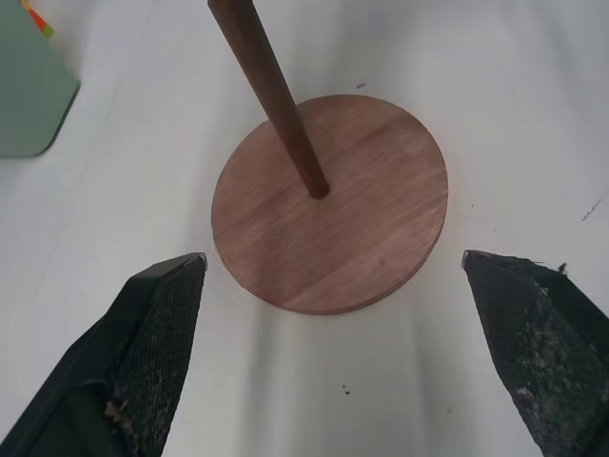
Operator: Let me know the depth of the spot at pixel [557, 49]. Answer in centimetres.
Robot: Looks like 21.6 centimetres.
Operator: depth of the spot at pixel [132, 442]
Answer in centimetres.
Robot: 6.2 centimetres or so.
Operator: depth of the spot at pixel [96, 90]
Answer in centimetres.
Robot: I'd estimate 35.1 centimetres.
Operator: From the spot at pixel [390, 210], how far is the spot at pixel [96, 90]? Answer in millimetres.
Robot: 310 millimetres or so.
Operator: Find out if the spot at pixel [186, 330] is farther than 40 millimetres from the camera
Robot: Yes.
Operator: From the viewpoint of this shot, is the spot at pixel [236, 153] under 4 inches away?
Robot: No.
